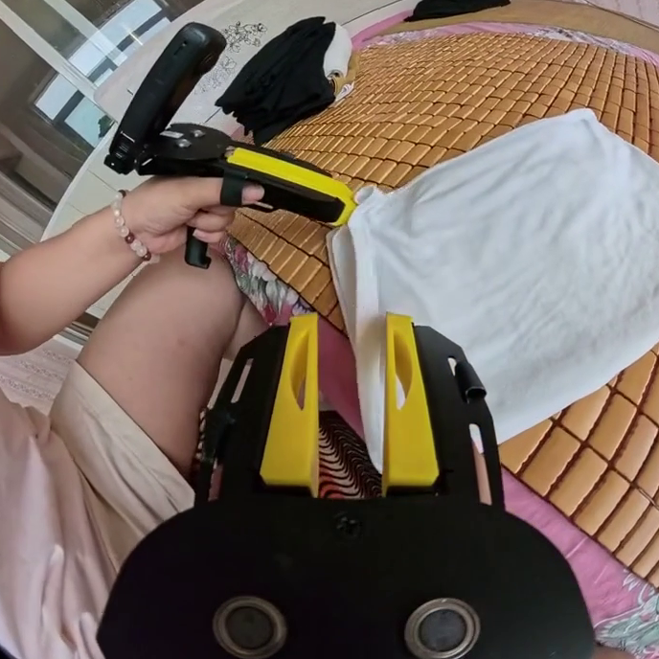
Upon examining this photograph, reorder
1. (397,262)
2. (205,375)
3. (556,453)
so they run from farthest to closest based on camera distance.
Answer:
(205,375) > (397,262) > (556,453)

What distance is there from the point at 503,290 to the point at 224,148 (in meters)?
0.235

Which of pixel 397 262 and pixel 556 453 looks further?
pixel 397 262

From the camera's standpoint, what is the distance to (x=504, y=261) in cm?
17.8

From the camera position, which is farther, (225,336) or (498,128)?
(225,336)

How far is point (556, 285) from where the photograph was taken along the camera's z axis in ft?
0.496

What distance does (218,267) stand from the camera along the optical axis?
0.426 meters

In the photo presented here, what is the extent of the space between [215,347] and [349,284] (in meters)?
0.242

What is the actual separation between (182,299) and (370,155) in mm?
337

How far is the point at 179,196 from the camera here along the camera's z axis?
0.168 m

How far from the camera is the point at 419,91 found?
1.184 feet

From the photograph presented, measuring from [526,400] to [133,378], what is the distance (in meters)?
0.387

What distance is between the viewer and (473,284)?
0.609 feet

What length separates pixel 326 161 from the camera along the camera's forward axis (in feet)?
1.272

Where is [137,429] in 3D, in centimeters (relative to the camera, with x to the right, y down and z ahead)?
(-22.0, 11.5, 25.4)

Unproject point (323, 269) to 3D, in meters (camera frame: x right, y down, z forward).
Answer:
(-0.007, -0.065, 0.289)

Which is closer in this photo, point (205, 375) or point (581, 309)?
point (581, 309)

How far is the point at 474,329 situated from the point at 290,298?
0.678 ft

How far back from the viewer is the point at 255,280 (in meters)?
0.378

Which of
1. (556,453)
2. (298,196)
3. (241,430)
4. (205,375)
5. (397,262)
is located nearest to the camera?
(241,430)

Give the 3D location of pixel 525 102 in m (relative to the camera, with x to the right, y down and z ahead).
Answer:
(0.282, -0.334, 0.236)

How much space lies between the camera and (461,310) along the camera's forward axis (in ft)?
0.609

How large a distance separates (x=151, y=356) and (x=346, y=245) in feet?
0.886
